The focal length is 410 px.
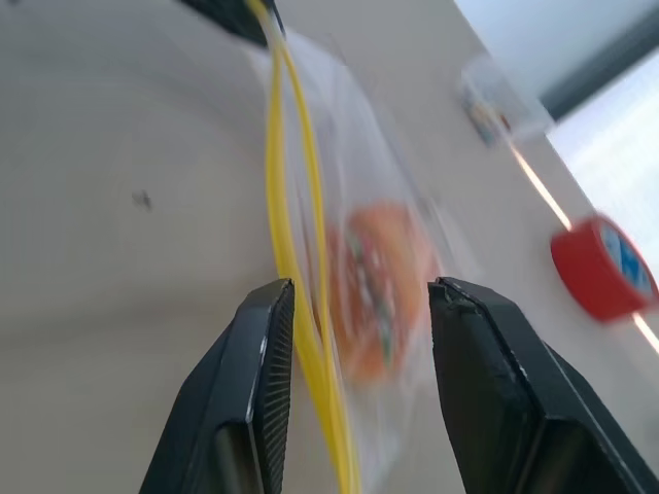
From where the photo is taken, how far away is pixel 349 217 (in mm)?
226

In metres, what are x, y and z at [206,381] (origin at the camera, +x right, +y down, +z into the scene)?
(-0.018, 0.021, 0.063)

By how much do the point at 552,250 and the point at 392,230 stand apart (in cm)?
31.0

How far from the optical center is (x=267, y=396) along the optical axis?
0.064 meters

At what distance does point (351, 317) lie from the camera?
0.205 m

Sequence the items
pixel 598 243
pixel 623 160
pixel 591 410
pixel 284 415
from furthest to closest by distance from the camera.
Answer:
pixel 623 160 → pixel 598 243 → pixel 284 415 → pixel 591 410

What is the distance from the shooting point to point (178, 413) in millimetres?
60

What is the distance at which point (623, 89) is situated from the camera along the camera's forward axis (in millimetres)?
759

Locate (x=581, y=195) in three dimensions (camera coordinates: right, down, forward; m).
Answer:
(0.391, -0.081, 0.610)

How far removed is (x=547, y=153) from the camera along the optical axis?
617 mm

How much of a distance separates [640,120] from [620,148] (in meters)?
0.056

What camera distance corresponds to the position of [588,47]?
0.791 meters

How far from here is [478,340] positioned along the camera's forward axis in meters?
0.069

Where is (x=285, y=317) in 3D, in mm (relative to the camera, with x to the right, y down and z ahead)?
(-8, 15, 89)

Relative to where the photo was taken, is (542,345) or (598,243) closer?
(542,345)

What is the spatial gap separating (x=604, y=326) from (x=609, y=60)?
599 millimetres

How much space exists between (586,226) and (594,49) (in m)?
0.568

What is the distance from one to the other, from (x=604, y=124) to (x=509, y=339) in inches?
36.18

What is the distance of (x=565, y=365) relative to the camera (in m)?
0.062

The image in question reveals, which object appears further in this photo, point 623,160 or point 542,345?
point 623,160

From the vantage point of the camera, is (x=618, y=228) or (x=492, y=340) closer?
(x=492, y=340)

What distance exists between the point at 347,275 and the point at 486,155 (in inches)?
13.45

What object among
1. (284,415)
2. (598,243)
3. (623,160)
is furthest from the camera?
(623,160)
